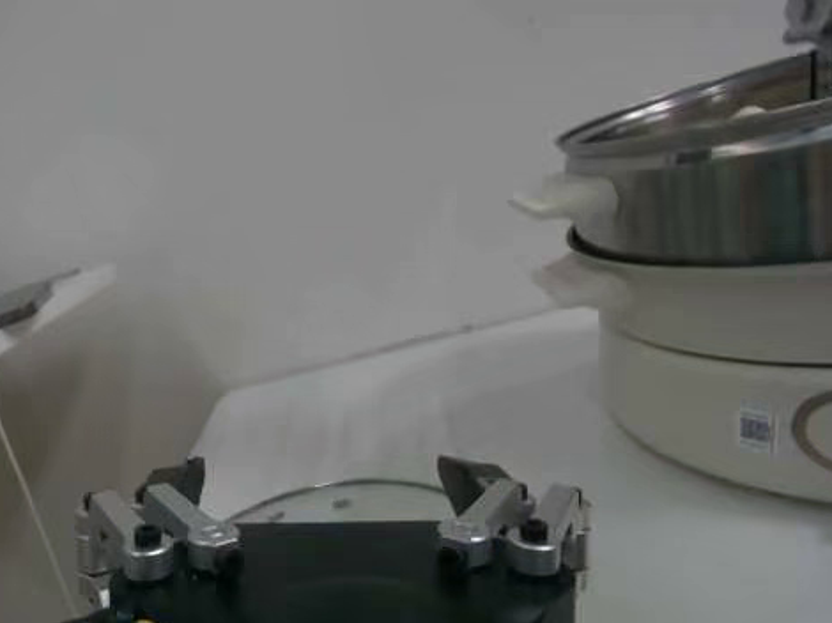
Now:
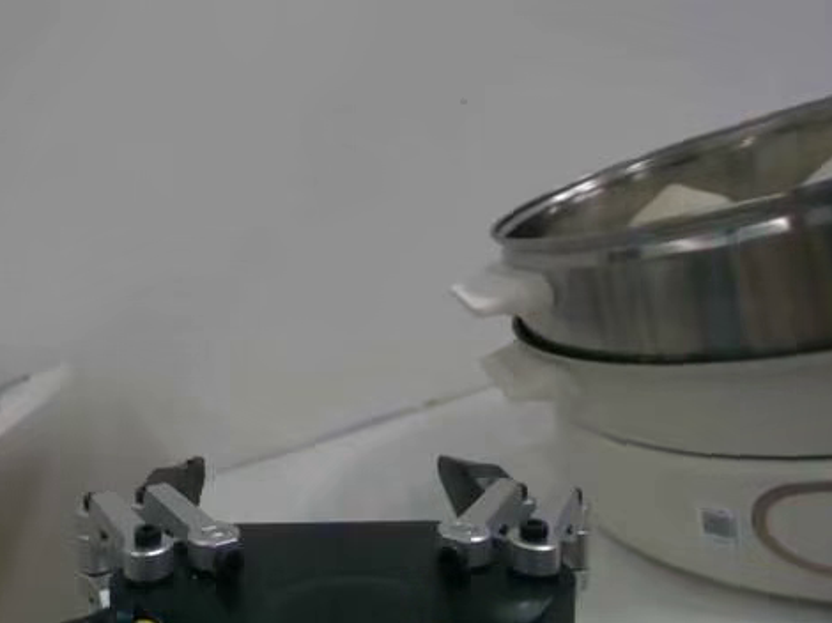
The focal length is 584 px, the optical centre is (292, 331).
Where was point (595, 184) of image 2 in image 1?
[669, 106]
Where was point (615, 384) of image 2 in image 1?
[668, 291]
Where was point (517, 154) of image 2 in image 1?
[583, 78]
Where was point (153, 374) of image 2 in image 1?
[196, 280]
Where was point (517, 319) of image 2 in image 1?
[573, 232]
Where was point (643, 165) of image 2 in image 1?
[721, 88]
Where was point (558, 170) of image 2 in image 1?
[623, 98]
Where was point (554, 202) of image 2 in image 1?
[625, 121]
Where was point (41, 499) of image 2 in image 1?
[82, 395]
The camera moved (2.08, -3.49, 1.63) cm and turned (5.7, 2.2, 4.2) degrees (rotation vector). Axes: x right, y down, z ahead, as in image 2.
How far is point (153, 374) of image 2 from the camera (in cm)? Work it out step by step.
Match in image 1: (196, 280)
Lens distortion: small
With the camera's turn undone = (196, 280) rotated by (-5.7, -2.2, -4.2) degrees = (172, 346)
Parallax in y = 346 − 374 = -28 px
Pixels from centre = 346 − 331 = 15 px
Depth = (focal length × move down − pixels from centre × move ahead) / parallax = (584 × (-3.49) − 15 × 1.63) / (-28) = (-2038.16 − 24.45) / (-28) = -2062.61 / (-28) = 73.7 cm
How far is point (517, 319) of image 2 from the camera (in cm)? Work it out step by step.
Match in image 1: (573, 232)
Lens distortion: small
With the camera's turn undone = (573, 232) rotated by (-5.7, -2.2, -4.2) degrees = (537, 273)
Parallax in y = 273 − 319 = -46 px
Pixels from centre = 273 − 331 = -58 px
Depth = (focal length × move down − pixels from centre × move ahead) / parallax = (584 × (-3.49) − (-58) × 1.63) / (-46) = (-2038.16 − (-94.54)) / (-46) = -1943.62 / (-46) = 42.3 cm
